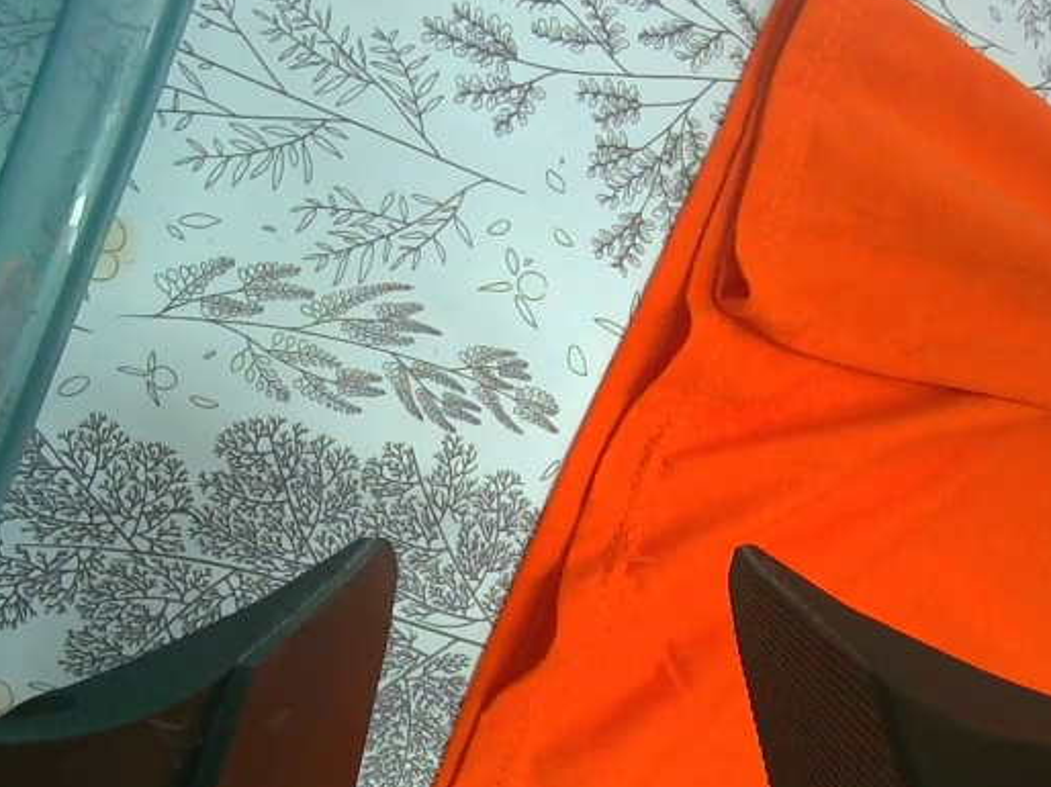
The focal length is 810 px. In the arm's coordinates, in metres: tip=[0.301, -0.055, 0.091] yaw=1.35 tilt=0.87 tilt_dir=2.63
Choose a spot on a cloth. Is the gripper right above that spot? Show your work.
Cloth: pixel (927, 356)
Spot straight below the gripper: (471, 515)
Offset right in the picture: about 0.143 m
Offset up in the picture: about 0.047 m
Picture right, in the arm's axes = (cos(yaw), sin(yaw)) = (cos(1.35), sin(1.35)) = (0.219, 0.976)
Picture up, in the arm's axes = (-sin(yaw), cos(yaw)) = (-0.976, 0.219)
Move = offset right * picture right + offset up * picture up = 0.143 * (0.219, 0.976) + 0.047 * (-0.976, 0.219) = (-0.015, 0.150) m
Goal = tip + move = (0.301, -0.055) + (-0.015, 0.150) = (0.286, 0.095) m
Distance to move = sqrt((-0.015)^2 + 0.150^2) = 0.151 m
Lined up (within 0.02 m)? 0.151 >= 0.02, so no
